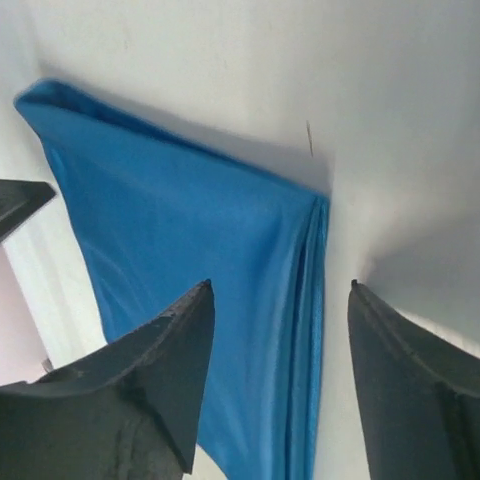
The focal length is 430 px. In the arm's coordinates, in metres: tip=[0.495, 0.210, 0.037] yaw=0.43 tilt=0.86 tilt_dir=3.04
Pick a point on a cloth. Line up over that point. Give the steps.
Cloth: at (185, 217)
Spot straight below the gripper: (297, 279)
Error right in the picture ≈ -0.071 m
Error up in the picture ≈ 0.001 m
Picture right, in the arm's axes = (cos(yaw), sin(yaw)) = (cos(0.43), sin(0.43)) = (0.909, 0.417)
Picture up, in the arm's axes = (-sin(yaw), cos(yaw)) = (-0.417, 0.909)
Move = error right * picture right + error up * picture up = -0.071 * (0.909, 0.417) + 0.001 * (-0.417, 0.909) = (-0.065, -0.029) m
Goal = tip + move = (0.495, 0.210) + (-0.065, -0.029) = (0.430, 0.181) m
Length of the move = sqrt((-0.065)^2 + (-0.029)^2) = 0.071 m
Lined up to begin with (within 0.02 m)? 0.071 >= 0.02, so no
